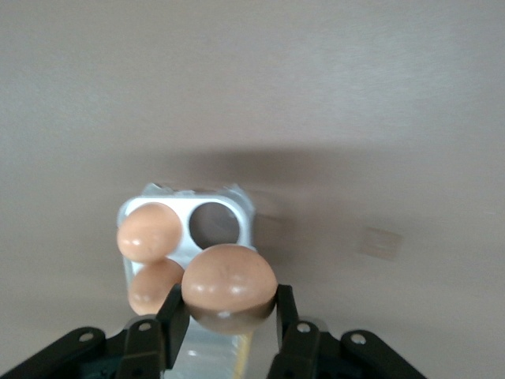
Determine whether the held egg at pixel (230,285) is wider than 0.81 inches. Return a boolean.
True
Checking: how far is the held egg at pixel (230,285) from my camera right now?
That's 5.3 inches.
